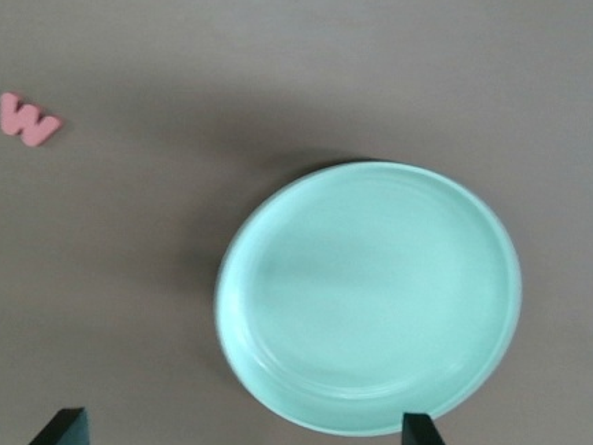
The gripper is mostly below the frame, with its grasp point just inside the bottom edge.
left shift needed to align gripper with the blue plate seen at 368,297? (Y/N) N.
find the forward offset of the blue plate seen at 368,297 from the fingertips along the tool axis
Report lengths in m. 0.20 metres.
